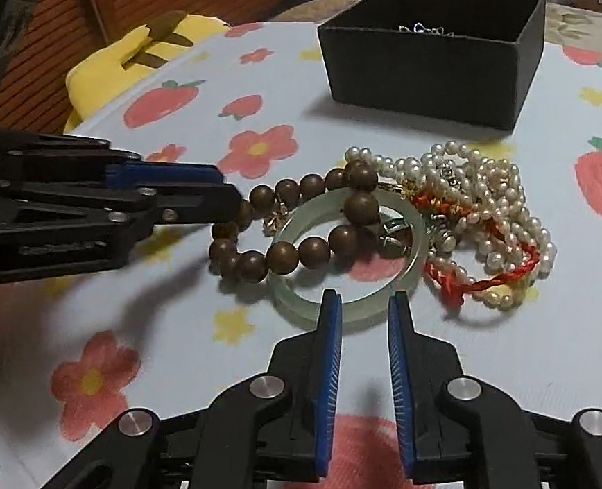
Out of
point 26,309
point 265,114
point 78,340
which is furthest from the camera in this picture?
point 265,114

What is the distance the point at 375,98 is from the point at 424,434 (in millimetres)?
232

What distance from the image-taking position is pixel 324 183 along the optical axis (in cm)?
21.1

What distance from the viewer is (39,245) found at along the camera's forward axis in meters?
0.12

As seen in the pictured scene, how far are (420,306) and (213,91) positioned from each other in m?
0.28

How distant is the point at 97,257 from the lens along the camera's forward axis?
0.423ft

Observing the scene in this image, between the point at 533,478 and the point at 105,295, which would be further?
the point at 105,295

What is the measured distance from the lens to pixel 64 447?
15.5 cm

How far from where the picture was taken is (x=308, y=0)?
1.18 meters

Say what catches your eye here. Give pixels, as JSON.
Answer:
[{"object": "pale green jade bangle", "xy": [350, 298]}]

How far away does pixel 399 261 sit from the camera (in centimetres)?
18.2

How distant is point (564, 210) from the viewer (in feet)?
0.57

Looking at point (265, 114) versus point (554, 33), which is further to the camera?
point (554, 33)

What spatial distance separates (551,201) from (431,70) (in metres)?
0.10

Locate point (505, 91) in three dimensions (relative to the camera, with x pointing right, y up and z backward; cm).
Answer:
(11.1, 8.3, -20.3)

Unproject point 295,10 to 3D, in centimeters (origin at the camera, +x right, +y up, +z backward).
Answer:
(-3.6, 68.5, -112.7)

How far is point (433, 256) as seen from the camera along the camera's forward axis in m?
0.17

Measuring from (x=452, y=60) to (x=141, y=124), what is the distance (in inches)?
10.36
